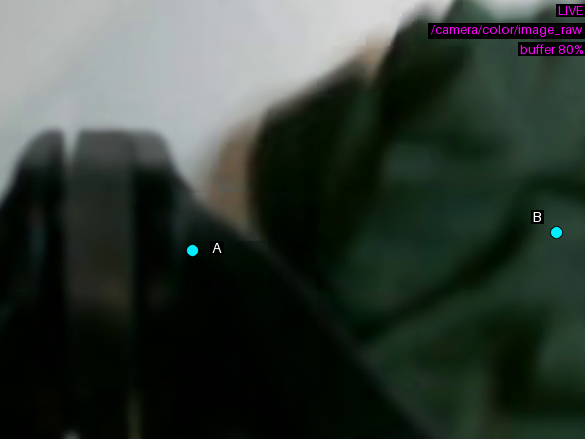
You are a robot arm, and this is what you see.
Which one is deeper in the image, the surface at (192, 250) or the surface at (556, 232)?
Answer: the surface at (556, 232)
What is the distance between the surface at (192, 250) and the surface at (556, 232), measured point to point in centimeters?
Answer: 18.4 centimeters
